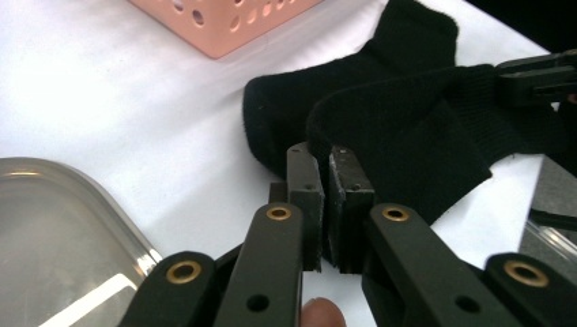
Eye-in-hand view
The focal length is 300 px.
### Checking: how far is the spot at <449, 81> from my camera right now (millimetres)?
approx. 181 millimetres

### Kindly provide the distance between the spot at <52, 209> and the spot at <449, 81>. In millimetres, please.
approx. 211 millimetres

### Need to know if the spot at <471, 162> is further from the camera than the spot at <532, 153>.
no

